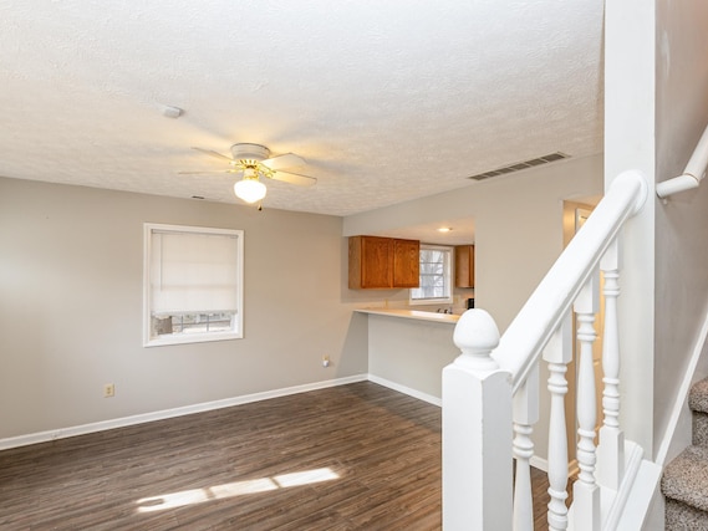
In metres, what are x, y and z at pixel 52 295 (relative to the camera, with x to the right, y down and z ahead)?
(-2.97, 0.29, 3.59)

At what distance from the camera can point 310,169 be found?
3151 millimetres

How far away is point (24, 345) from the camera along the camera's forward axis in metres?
3.47

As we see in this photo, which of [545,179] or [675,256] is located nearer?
[675,256]

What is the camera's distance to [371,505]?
2567 mm

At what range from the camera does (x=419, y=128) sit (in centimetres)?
233

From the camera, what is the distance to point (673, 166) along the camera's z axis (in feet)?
3.73

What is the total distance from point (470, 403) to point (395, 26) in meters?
1.37

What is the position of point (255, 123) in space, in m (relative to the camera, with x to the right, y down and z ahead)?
(-0.60, -0.86, 2.23)

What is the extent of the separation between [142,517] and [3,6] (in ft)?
9.30

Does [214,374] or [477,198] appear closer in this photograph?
[477,198]

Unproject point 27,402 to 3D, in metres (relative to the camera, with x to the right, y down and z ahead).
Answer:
(-3.12, 1.31, 3.48)

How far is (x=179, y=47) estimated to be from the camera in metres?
1.51

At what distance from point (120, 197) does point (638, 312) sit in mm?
4506

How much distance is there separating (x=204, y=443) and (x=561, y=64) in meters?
3.98

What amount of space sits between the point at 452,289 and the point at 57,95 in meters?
6.22

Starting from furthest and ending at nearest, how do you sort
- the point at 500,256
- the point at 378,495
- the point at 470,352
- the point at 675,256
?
the point at 500,256
the point at 378,495
the point at 675,256
the point at 470,352

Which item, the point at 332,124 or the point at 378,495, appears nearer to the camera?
the point at 332,124

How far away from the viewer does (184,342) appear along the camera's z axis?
429 centimetres

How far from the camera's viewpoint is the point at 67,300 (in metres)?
3.66

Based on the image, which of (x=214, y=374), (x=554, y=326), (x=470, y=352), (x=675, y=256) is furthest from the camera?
(x=214, y=374)

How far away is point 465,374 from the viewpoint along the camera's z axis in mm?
640

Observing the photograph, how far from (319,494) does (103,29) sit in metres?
2.97
